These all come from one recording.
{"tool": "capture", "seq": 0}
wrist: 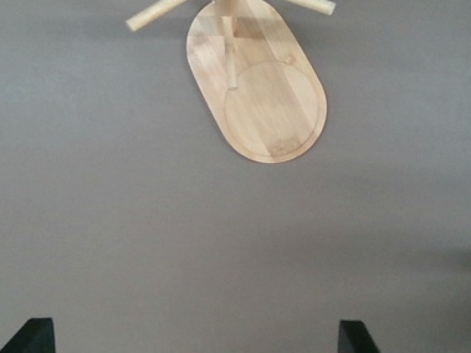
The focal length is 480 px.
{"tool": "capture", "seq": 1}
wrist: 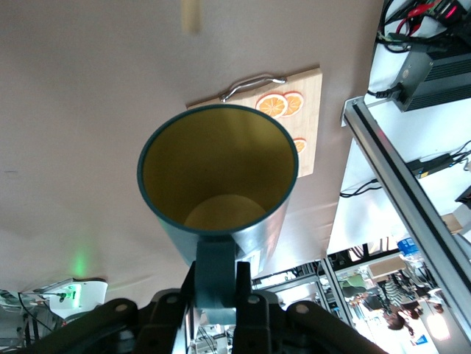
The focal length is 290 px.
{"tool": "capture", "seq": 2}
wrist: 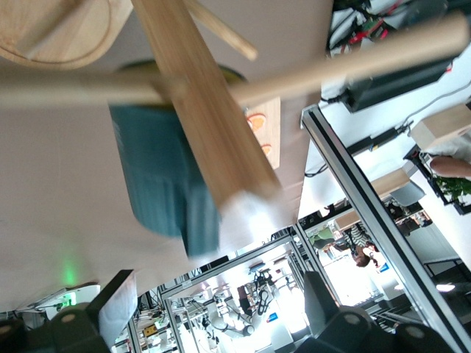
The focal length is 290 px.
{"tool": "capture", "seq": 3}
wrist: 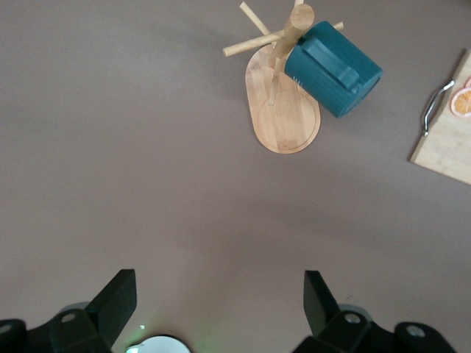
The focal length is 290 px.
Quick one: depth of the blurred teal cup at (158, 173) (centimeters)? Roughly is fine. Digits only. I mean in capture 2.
14
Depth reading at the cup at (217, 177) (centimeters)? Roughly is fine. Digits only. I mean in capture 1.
21
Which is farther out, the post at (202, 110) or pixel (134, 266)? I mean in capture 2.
pixel (134, 266)
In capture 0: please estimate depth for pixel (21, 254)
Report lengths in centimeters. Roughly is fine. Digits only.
63
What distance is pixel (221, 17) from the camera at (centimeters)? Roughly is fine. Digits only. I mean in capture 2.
36
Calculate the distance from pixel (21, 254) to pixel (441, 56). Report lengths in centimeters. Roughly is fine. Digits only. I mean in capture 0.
60
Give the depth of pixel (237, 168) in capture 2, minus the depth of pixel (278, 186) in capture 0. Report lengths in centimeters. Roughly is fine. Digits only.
-53
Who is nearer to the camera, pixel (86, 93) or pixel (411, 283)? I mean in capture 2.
pixel (86, 93)
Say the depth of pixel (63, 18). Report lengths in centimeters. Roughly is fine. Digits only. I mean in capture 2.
28
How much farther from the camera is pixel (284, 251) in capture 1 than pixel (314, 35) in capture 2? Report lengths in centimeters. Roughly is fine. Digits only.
90
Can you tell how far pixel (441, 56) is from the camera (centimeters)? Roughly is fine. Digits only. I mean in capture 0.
61
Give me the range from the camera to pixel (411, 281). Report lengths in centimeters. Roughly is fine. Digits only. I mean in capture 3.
68
